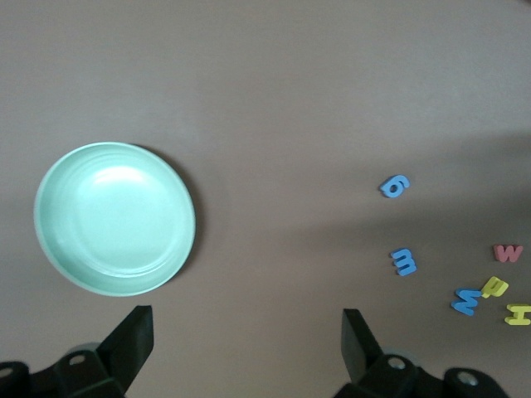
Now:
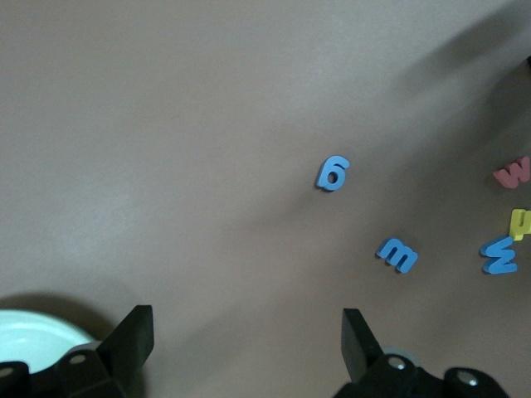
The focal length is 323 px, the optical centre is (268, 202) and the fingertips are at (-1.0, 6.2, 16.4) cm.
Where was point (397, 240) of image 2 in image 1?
[409, 251]
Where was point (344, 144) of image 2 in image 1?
[411, 171]
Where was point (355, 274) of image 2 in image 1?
[370, 258]
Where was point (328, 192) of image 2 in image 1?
[386, 197]
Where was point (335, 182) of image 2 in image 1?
[393, 192]
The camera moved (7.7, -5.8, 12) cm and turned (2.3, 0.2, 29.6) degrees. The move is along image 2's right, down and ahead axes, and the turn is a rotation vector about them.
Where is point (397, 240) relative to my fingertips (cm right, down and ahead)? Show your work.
In image 1: (409, 251)
Lens distortion: small
Corrected for the turn = (409, 251) rotated by (-2.3, -0.2, -29.6) degrees = (417, 188)
Parallax in y = 188 - 240 = -52 px
Pixels from centre = 188 - 202 = -14 px
Depth = (focal length · move down - pixels from centre · move ahead) / parallax = (323 · (-5.8) - (-14) · 12) / (-52) = (-1873.4 - (-168)) / (-52) = -1705.4 / (-52) = 32.8 cm
Right of the camera = (x - centre x) · depth / focal length = (397 - 268) · 32.8 / 323 = 13.1 cm
Down from the camera = (y - centre y) · depth / focal length = (240 - 202) · 32.8 / 323 = 3.9 cm
Offset = (right, down, depth) - fingertips = (13.1, 3.9, 32.8) - (-1.0, 6.2, 16.4) = (14.1, -2.3, 16.4) cm
Between the fingers? no
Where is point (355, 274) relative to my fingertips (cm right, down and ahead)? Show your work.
In image 1: (370, 258)
Lens distortion: small
Corrected for the turn = (370, 258) rotated by (-2.3, -0.2, -29.6) degrees = (387, 213)
Parallax in y = 213 - 274 = -61 px
Pixels from centre = 213 - 202 = 11 px
Depth = (focal length · move down - pixels from centre · move ahead) / parallax = (323 · (-5.8) - 11 · 12) / (-61) = (-1873.4 - 132) / (-61) = -2005.4 / (-61) = 32.9 cm
Right of the camera = (x - centre x) · depth / focal length = (355 - 268) · 32.9 / 323 = 8.9 cm
Down from the camera = (y - centre y) · depth / focal length = (274 - 202) · 32.9 / 323 = 7.3 cm
Offset = (right, down, depth) - fingertips = (8.9, 7.3, 32.9) - (-1.0, 6.2, 16.4) = (9.9, 1.1, 16.5) cm
Between the fingers? no
